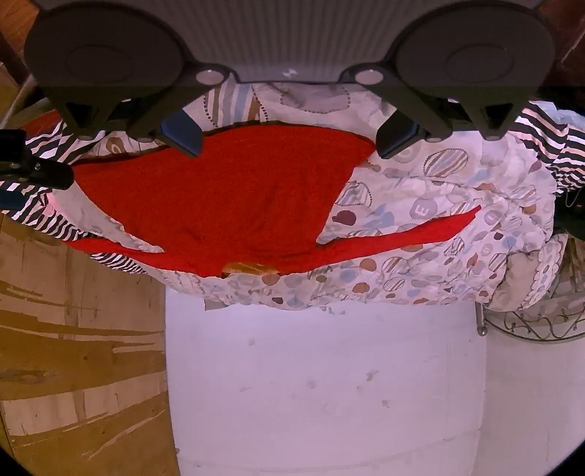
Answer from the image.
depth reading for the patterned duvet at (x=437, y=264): 69.6 cm
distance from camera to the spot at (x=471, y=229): 61.5 cm
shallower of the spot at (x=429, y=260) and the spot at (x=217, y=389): the spot at (x=429, y=260)
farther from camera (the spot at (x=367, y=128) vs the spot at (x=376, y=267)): the spot at (x=376, y=267)
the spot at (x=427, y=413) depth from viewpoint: 138.9 cm
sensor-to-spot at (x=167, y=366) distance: 154.5 cm
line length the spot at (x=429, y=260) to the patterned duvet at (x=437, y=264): 4.9 cm
